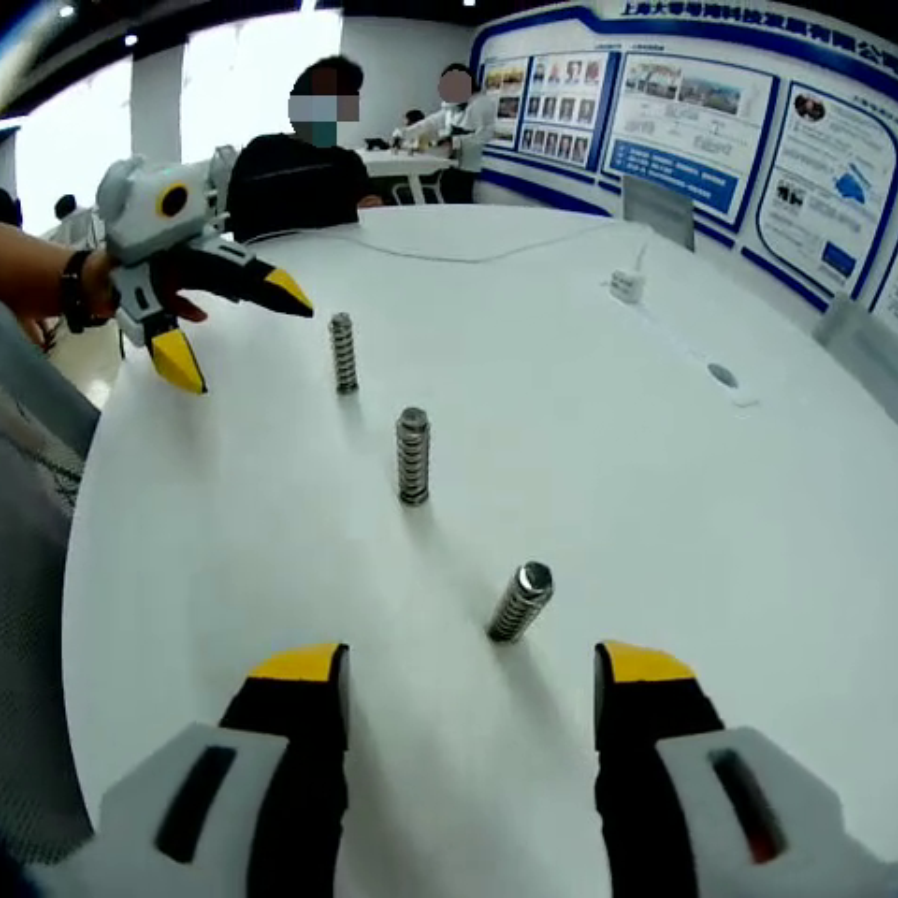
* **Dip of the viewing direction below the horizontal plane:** 46 degrees
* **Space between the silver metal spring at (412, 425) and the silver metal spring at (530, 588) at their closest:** 74 millimetres
